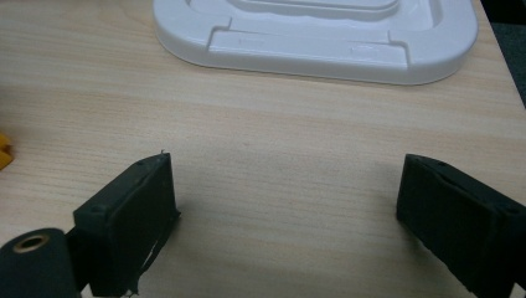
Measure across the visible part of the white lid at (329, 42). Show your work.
Real size ~ 14.9 cm
Endpoints: (161, 42), (473, 42)
Size in the image = 473 - 161 = 312 px
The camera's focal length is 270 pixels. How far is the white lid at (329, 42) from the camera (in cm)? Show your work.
Distance from the camera = focal length * real size / size in the image = 270 * 14.9 / 312 = 12.9 cm
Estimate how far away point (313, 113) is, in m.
0.121
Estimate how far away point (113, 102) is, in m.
0.124
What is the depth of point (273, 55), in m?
0.125
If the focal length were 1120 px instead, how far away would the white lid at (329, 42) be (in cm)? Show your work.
Distance from the camera = focal length * real size / size in the image = 1120 * 14.9 / 312 = 53.5 cm
